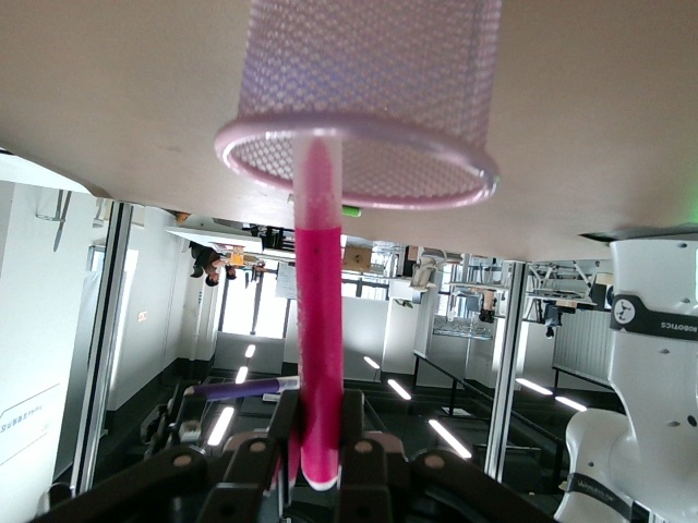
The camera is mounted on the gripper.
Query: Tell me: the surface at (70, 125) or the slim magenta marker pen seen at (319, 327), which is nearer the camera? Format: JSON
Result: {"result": "slim magenta marker pen seen at (319, 327)"}
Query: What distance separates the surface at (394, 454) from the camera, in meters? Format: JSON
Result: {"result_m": 0.121}
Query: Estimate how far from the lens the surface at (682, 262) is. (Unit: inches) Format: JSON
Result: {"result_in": 22.8}
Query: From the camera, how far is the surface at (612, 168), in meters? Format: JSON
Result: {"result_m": 0.370}
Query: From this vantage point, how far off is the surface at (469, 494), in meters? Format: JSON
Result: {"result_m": 0.097}
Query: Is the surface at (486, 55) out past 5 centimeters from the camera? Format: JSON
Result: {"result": true}
